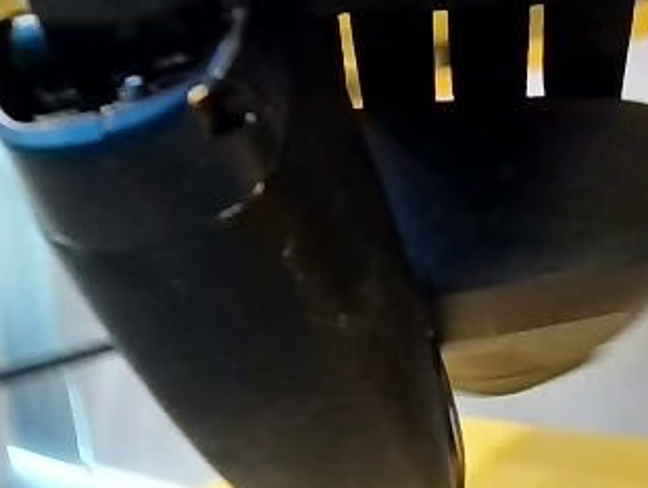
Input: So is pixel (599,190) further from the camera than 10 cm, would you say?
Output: no
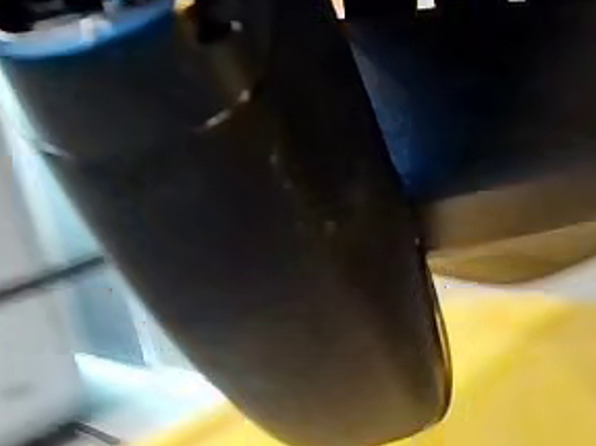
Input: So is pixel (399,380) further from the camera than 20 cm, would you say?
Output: no
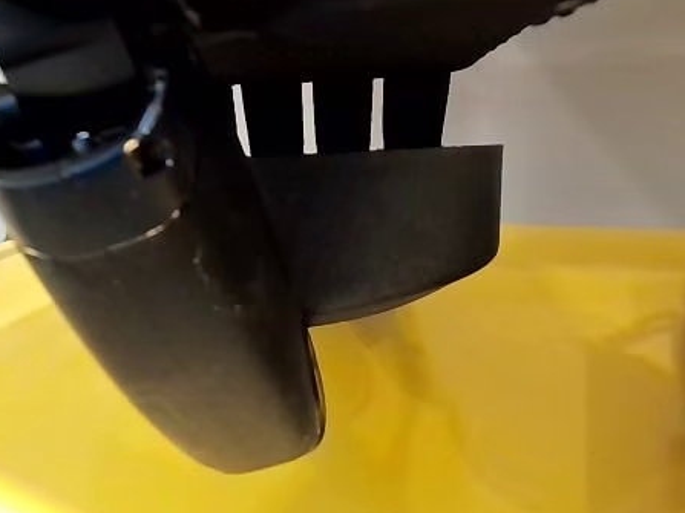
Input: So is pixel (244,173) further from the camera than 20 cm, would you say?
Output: no
